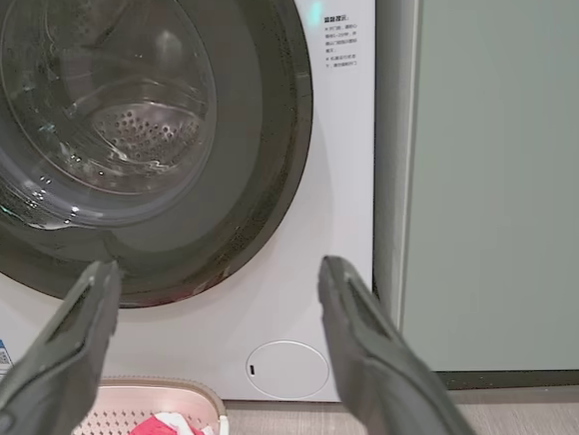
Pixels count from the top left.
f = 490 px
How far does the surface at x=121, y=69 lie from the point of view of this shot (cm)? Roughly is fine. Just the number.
50
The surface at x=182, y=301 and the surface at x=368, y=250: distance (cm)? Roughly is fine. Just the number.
24
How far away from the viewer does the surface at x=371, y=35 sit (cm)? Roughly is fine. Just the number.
46
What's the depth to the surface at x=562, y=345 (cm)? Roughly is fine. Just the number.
66
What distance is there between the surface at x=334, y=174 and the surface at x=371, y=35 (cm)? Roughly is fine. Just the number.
14
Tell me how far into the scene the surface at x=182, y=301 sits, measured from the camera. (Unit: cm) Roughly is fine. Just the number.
62
